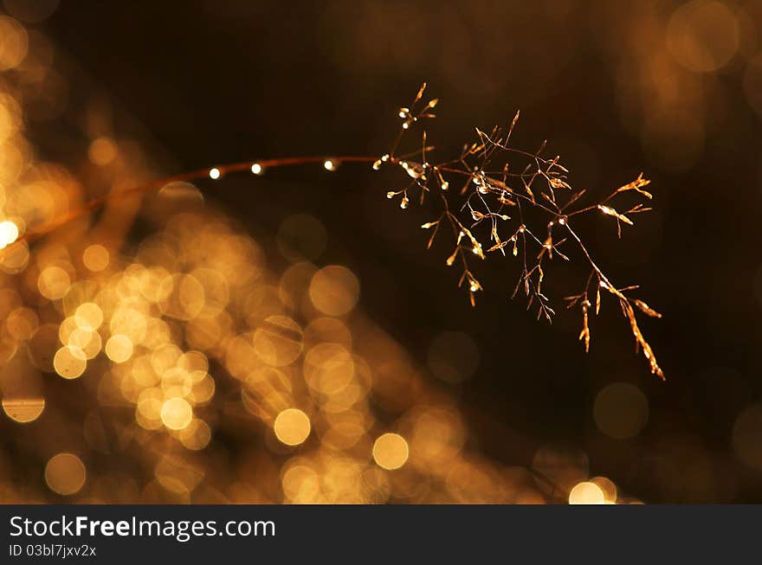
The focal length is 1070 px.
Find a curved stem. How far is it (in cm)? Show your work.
Location: (177, 178)
Endpoints: (19, 238), (375, 157)
Apparent size = √((375 - 19)² + (238 - 157)²) = 365 px
Actual size ≈ 5.2 cm
Depth = focal length · actual size / apparent size = 1070 · 5.2 / 365 = 15.2 cm
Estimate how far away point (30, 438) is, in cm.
22.0
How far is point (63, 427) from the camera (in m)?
0.223
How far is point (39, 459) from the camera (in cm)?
21.8
